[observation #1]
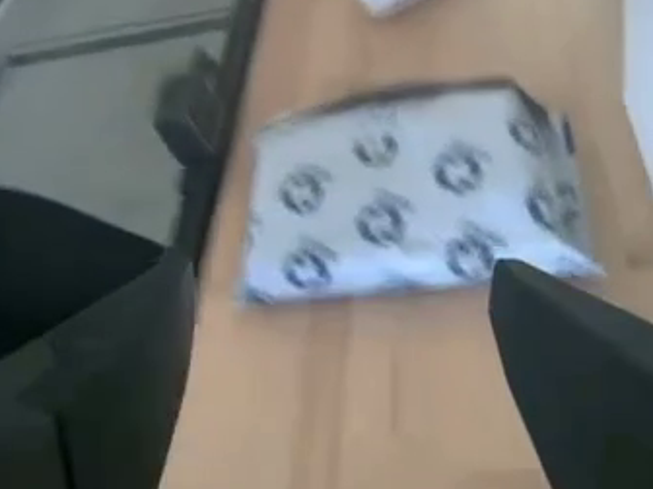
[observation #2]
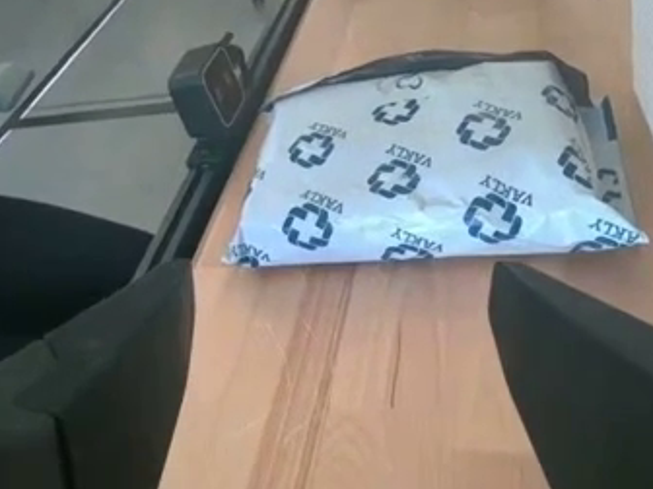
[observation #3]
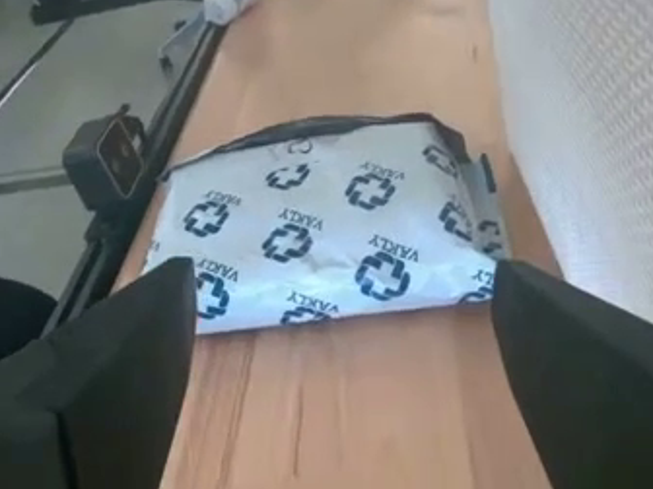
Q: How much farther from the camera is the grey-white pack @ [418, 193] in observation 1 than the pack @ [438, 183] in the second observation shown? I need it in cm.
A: 4.3 centimeters
